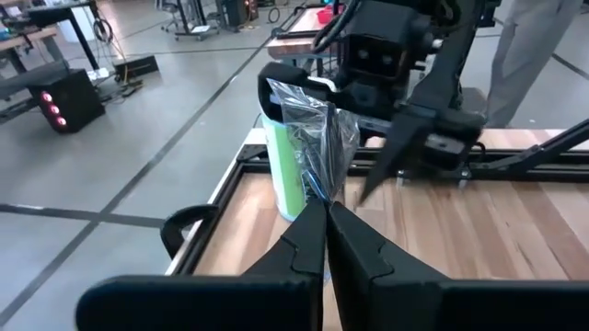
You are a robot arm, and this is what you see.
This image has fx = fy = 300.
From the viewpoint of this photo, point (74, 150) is 2.6 meters away.
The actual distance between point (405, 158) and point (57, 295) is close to 1.8 meters.
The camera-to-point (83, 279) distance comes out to 1.5 meters.
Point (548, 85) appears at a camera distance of 2.7 meters.
